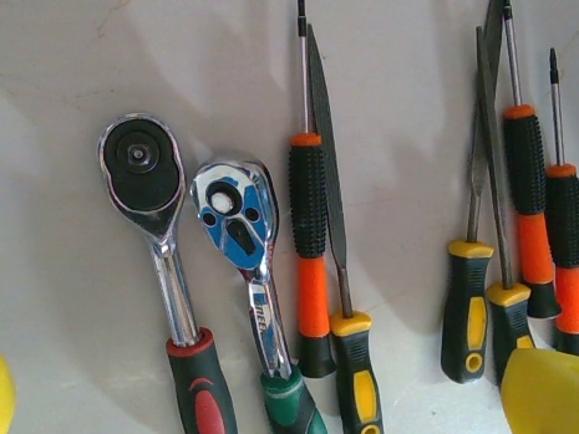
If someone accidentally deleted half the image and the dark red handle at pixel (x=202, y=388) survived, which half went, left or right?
Right.

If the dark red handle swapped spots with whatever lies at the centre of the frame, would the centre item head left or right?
Left.

